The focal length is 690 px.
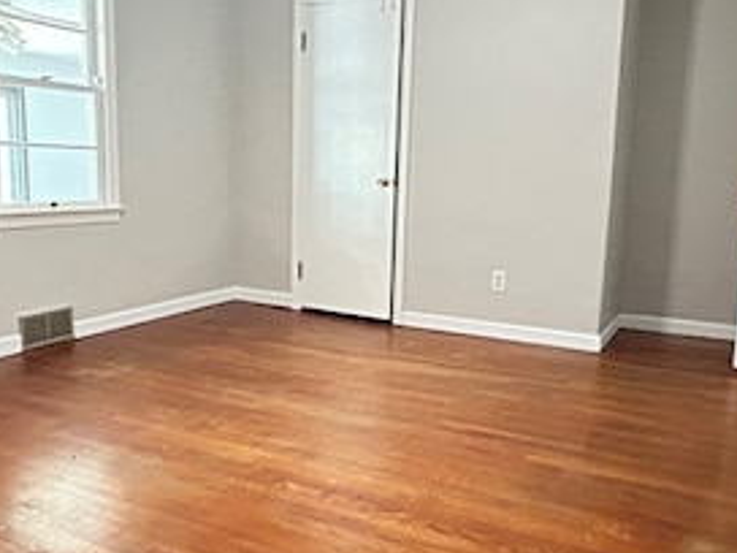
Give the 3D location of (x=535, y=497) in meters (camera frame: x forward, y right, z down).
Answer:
(2.14, 0.50, 0.68)

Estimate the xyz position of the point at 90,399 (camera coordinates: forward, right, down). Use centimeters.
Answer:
(286, -118, 52)

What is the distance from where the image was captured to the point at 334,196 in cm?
465

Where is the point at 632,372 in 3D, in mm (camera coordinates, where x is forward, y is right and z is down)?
(3589, 1334, 494)

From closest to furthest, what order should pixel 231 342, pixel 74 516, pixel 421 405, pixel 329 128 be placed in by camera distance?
pixel 74 516 < pixel 421 405 < pixel 231 342 < pixel 329 128

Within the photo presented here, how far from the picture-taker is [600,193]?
390 centimetres

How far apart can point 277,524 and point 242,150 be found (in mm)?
3484

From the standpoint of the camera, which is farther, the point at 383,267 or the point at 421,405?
the point at 383,267

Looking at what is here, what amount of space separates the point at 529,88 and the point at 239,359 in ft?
7.32

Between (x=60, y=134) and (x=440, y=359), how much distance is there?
2.44 metres

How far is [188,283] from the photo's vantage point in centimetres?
469

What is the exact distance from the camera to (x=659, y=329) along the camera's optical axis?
463cm

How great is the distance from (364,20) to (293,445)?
2955mm

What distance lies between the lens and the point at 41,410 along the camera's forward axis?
2.71 meters

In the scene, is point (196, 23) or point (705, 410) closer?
point (705, 410)

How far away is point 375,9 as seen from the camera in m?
4.35

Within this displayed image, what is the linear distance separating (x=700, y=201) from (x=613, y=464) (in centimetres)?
266

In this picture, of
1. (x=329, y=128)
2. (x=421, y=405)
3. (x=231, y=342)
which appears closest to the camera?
(x=421, y=405)

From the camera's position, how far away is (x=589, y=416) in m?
2.90

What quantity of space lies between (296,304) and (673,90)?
282cm

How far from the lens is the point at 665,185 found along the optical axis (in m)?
4.56

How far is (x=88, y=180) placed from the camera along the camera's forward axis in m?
3.94

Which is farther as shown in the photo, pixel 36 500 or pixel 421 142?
pixel 421 142
